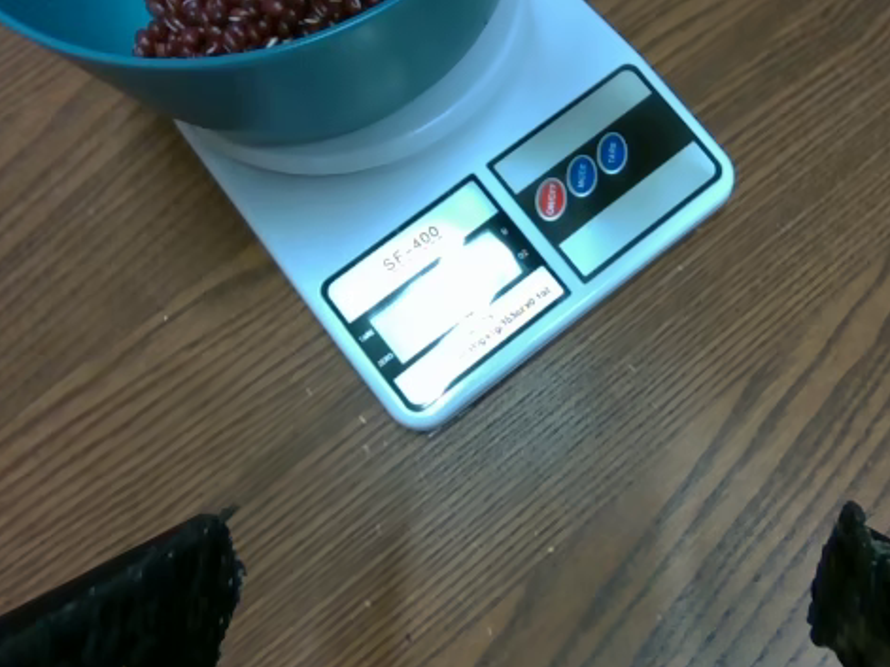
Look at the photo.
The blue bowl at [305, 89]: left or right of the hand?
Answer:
left
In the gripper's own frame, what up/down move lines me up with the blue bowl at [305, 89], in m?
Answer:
0.059 up
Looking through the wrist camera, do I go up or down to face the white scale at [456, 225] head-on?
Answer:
up
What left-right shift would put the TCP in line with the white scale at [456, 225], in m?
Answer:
0.028 left
